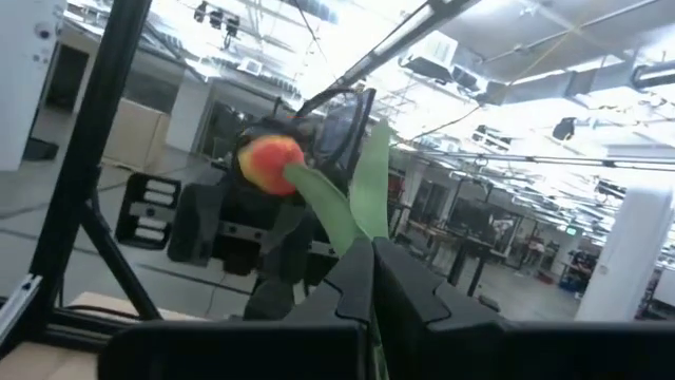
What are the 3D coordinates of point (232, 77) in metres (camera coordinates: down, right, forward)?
(-1.508, -1.407, 4.514)

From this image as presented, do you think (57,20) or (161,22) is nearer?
(57,20)

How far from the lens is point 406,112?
439.2 centimetres

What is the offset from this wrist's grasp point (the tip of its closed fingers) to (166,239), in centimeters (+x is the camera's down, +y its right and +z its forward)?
(1.8, -14.2, 14.9)

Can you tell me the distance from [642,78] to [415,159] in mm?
2495

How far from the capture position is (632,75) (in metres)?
2.894

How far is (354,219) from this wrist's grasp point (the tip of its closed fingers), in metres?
0.015

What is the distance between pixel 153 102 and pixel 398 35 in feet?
11.744

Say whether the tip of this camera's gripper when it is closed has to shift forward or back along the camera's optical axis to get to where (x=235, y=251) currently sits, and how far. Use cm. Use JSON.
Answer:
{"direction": "forward", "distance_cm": 16.6}

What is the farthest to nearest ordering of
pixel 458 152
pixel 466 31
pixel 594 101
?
pixel 458 152 → pixel 594 101 → pixel 466 31

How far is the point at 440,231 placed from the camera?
475.8cm

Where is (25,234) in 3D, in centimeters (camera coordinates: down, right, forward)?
(31.1, -225.0, 243.3)

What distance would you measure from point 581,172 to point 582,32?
2.514m

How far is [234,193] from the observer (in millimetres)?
271

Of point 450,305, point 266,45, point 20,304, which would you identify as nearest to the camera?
point 450,305

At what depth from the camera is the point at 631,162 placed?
405.4cm

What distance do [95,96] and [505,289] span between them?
521.1cm

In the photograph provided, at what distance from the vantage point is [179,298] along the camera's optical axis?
239.9cm

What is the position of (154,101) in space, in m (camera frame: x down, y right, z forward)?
(-1.198, -2.463, 4.540)

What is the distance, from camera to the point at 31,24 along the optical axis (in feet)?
10.347

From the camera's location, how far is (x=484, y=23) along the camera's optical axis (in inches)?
119.44

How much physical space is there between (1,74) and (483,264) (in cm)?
561.3

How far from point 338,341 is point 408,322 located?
0.037 metres

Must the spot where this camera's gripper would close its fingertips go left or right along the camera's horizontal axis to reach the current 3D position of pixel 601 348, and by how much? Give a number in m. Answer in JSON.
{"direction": "right", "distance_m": 0.017}

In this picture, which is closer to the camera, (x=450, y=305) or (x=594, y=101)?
(x=450, y=305)

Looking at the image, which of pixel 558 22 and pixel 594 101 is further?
pixel 594 101

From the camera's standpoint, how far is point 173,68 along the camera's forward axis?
14.757ft
